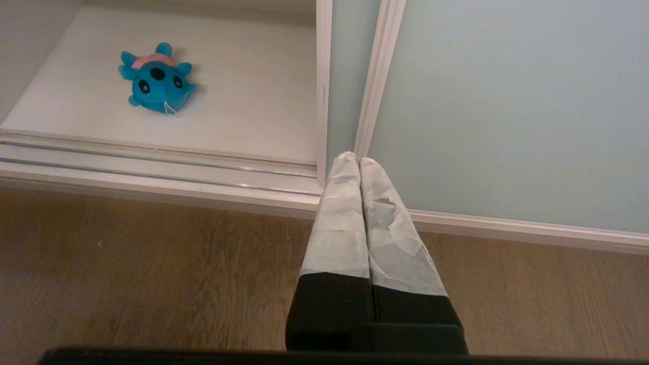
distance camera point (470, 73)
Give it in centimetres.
I'd say 33.8 cm.

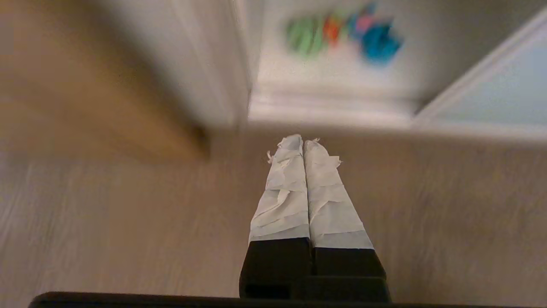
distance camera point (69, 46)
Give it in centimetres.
I'd say 30.5 cm.

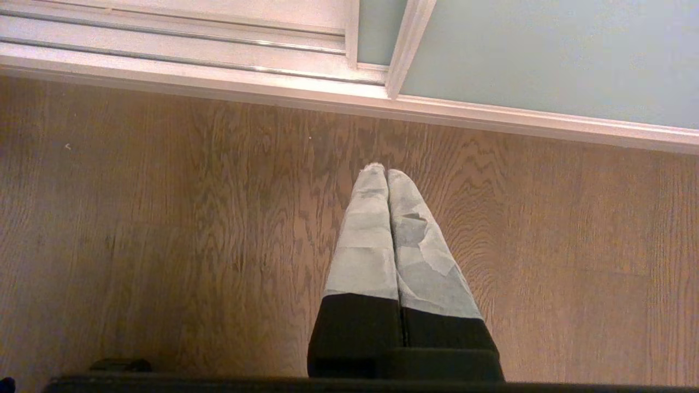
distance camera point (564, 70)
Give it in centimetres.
I'd say 37.6 cm.

